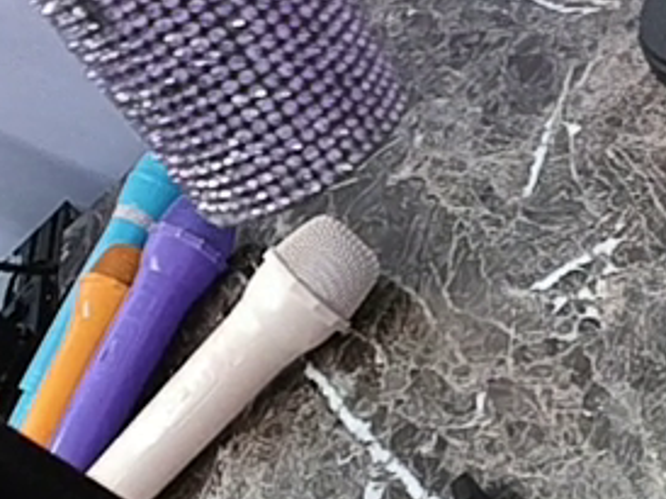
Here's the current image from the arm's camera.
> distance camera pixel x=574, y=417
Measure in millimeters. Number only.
272
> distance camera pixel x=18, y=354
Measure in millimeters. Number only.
570
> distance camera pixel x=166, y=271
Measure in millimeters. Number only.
454
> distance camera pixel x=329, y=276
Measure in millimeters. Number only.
354
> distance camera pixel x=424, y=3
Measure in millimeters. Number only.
549
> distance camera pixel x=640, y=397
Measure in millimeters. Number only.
260
